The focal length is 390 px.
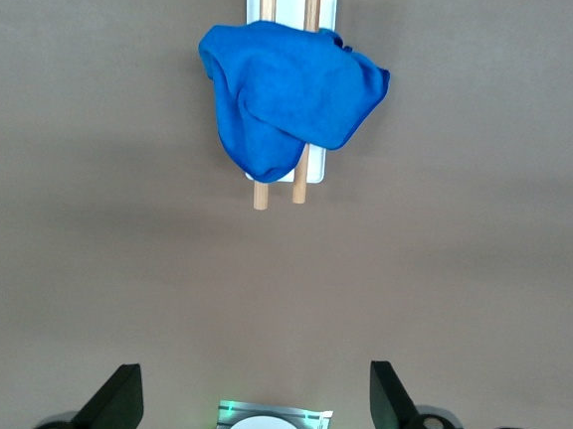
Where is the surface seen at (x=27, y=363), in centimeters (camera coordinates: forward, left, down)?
(64.1, 44.2, 25.5)

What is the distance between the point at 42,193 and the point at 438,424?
59.6cm

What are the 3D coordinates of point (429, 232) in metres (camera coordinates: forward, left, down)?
(0.549, -0.203, 0.026)

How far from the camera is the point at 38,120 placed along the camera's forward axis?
511 millimetres

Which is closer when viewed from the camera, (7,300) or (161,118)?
(161,118)

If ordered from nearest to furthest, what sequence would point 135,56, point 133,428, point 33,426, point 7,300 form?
point 133,428 < point 135,56 < point 7,300 < point 33,426

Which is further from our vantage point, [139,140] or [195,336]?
[195,336]

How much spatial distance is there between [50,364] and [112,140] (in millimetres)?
413

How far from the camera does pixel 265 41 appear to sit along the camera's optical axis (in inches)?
13.38

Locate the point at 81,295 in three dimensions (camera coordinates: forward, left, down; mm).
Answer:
(596, 323, 127)

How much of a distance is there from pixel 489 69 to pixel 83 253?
614mm

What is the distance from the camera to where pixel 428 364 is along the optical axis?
0.62 metres

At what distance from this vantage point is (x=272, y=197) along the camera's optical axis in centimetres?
53.9

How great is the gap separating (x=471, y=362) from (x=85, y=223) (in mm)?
640

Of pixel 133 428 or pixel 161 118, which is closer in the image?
pixel 133 428

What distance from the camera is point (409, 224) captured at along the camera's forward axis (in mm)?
547

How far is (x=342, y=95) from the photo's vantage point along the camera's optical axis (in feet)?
1.37

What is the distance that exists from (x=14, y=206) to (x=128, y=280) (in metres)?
0.19

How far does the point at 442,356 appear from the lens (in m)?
0.62

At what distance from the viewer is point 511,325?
595 millimetres

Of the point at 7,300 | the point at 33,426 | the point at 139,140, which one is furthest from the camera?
the point at 33,426

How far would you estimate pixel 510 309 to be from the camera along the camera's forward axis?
586mm

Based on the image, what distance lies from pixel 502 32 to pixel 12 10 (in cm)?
59.5
